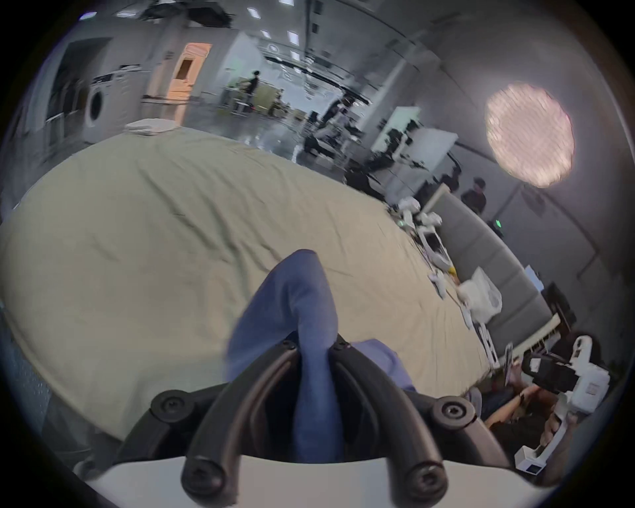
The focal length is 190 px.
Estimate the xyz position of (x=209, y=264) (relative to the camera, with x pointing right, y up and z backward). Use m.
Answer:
(-0.182, -0.016, -0.283)

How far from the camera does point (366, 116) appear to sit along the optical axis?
14.749ft

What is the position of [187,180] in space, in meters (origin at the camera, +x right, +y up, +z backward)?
(-0.356, 0.203, -0.407)

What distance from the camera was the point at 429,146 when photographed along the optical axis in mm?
2473

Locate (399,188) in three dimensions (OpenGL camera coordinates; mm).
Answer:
(1468, 1198, -3051)

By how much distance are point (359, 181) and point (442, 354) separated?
2.562 meters

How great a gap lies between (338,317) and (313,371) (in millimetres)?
267

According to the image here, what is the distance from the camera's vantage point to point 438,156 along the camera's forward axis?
2224mm

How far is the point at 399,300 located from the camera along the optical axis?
471 millimetres

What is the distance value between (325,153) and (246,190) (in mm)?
3579

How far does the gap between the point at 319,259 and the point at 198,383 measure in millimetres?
346

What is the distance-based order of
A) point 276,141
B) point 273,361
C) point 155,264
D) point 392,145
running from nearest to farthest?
point 273,361
point 155,264
point 392,145
point 276,141

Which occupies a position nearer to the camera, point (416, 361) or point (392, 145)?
point (416, 361)

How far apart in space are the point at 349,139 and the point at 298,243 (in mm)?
4027

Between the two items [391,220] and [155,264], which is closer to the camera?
[155,264]

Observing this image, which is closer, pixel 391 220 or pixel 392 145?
pixel 391 220

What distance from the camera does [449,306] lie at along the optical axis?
61.1 centimetres

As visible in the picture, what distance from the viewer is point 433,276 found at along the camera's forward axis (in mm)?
681

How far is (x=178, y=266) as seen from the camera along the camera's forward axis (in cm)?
24.8

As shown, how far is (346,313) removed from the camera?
0.354 m

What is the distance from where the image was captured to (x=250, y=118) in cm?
445.0

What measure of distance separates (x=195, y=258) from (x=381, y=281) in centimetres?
44.8

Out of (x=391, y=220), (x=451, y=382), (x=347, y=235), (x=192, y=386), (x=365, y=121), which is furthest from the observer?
(x=365, y=121)
